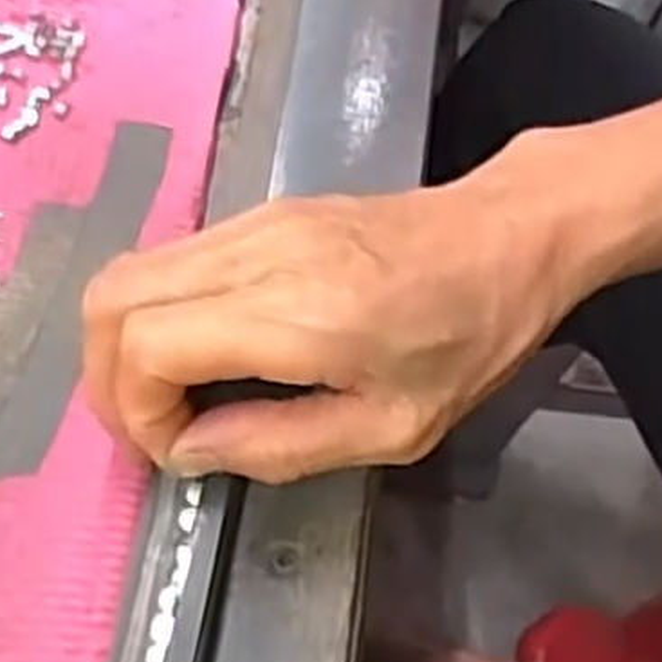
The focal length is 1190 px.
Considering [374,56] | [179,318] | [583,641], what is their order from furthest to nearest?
[583,641] > [374,56] > [179,318]

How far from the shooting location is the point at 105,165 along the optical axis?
0.39m

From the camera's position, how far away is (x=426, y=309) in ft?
0.95

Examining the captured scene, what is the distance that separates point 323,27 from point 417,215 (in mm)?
131

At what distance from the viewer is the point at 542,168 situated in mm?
325

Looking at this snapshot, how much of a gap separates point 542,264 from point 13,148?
18.6cm

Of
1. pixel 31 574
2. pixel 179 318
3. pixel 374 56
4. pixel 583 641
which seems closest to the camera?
pixel 179 318

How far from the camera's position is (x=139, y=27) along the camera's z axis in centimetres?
41.2

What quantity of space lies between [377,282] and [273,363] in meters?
0.03

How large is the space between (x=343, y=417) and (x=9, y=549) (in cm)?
10.8

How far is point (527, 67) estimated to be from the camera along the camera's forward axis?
0.63 metres

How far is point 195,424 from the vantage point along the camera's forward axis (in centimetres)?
30.4

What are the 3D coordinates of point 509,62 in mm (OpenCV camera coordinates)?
(97, -145, 631)

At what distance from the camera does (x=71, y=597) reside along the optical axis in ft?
1.10

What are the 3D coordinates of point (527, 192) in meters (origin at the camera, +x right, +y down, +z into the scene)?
(0.053, -0.038, 0.318)

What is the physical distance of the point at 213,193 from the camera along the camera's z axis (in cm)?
39.6

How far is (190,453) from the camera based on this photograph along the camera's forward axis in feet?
0.99

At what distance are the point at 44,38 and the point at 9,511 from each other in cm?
16.3

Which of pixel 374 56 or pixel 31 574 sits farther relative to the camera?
pixel 374 56

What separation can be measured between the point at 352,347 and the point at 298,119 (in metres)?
0.14

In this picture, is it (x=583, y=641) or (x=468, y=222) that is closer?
(x=468, y=222)

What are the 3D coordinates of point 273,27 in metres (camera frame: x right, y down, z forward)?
(-0.021, -0.108, 0.420)
